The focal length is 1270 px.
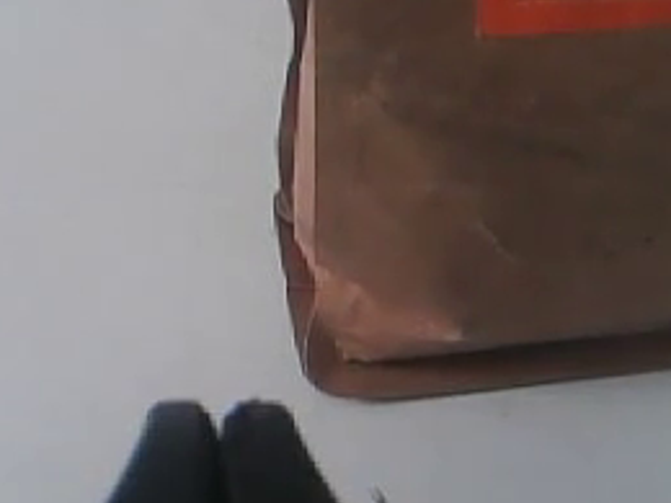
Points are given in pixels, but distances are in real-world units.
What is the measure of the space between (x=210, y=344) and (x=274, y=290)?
22 millimetres

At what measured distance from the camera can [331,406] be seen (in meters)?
0.276

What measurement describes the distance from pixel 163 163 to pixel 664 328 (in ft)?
0.417

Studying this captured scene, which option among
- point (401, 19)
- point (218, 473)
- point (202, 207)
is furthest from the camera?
point (202, 207)

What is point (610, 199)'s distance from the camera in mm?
238

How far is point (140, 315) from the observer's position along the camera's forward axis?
0.290 meters

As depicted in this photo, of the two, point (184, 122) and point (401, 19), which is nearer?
point (401, 19)

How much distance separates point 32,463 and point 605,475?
0.380ft

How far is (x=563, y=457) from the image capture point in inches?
10.62

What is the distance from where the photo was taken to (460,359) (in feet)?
0.928

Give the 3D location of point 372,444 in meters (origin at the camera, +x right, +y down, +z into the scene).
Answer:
(0.007, 0.040, 0.269)

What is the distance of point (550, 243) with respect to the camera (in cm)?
24.4

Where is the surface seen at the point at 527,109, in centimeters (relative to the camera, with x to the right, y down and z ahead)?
(3.2, -2.4, 22.0)

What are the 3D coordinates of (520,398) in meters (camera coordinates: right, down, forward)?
(0.039, 0.031, 0.280)

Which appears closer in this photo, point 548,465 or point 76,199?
point 548,465

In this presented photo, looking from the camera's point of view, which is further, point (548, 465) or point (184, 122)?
point (184, 122)

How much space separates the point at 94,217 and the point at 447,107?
0.124 m

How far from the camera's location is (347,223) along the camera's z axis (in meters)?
0.239

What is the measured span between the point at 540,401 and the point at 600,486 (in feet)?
0.074

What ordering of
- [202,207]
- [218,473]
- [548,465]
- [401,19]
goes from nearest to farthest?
[218,473] < [401,19] < [548,465] < [202,207]

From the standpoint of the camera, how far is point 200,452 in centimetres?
10.5

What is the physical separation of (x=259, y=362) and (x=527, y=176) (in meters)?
0.082

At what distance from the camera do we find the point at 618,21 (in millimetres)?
213
